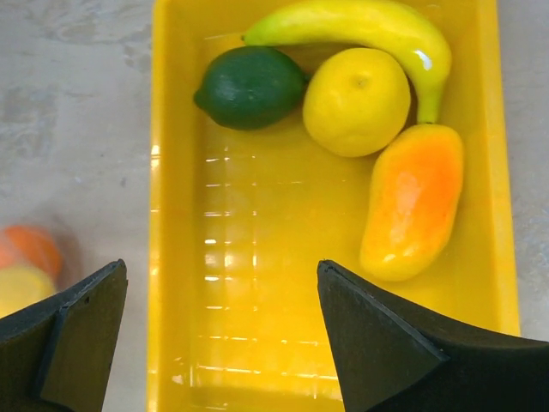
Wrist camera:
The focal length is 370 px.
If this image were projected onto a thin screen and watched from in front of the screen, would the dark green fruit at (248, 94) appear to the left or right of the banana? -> left
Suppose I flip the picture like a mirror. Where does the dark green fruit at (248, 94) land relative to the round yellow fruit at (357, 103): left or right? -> right
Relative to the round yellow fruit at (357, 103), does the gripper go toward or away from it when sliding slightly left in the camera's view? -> away from
